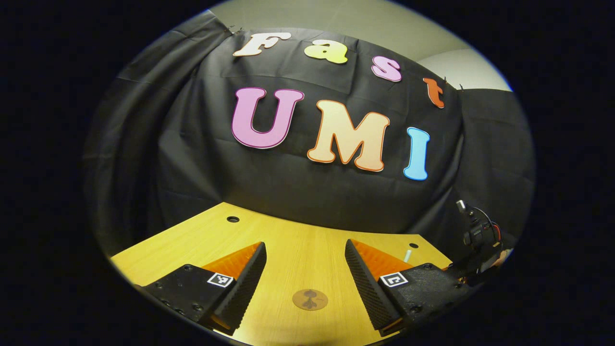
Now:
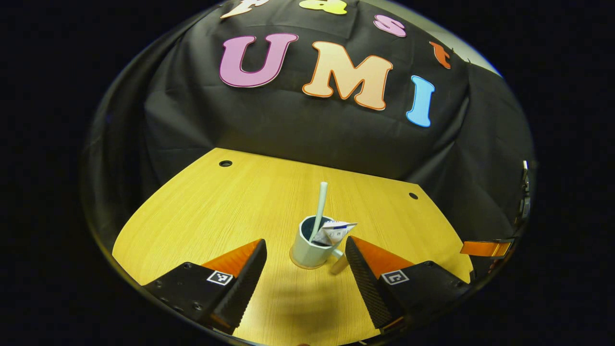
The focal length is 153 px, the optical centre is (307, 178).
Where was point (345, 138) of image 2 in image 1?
[347, 200]
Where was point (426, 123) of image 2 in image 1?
[423, 176]
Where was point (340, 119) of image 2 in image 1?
[341, 183]
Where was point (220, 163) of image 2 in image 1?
[227, 218]
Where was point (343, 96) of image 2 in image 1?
[344, 161]
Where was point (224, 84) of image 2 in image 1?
[236, 141]
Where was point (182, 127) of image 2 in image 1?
[193, 175]
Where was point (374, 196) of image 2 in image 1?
hidden
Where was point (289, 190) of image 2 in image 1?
[293, 249]
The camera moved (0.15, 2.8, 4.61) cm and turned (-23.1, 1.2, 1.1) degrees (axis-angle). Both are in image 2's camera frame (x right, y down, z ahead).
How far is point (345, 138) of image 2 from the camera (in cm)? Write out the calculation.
In image 1: (347, 200)
Lens distortion: too large to triangulate
Depth by eye ≈ 61.1 cm
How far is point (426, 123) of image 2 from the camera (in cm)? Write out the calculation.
In image 1: (423, 176)
Lens distortion: too large to triangulate
Depth by eye ≈ 53.0 cm
